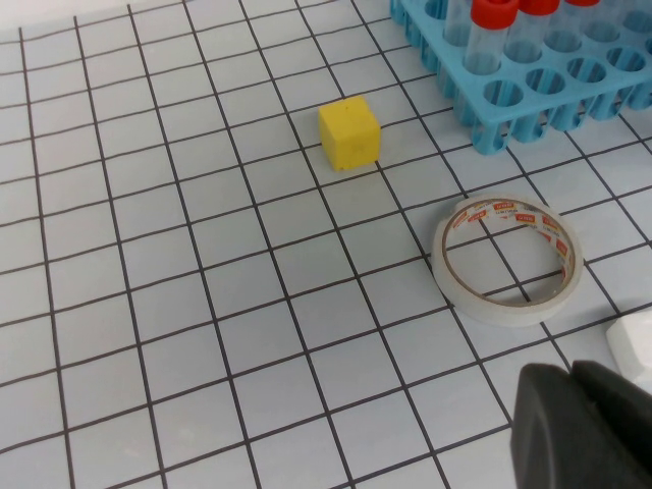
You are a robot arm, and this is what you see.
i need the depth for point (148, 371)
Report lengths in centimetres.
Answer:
38.1
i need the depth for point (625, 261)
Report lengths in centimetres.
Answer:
41.8
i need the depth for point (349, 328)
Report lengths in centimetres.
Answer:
39.5
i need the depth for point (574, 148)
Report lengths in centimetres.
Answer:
47.7
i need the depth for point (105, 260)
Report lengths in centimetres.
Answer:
42.9
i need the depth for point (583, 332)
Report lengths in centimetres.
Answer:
38.9
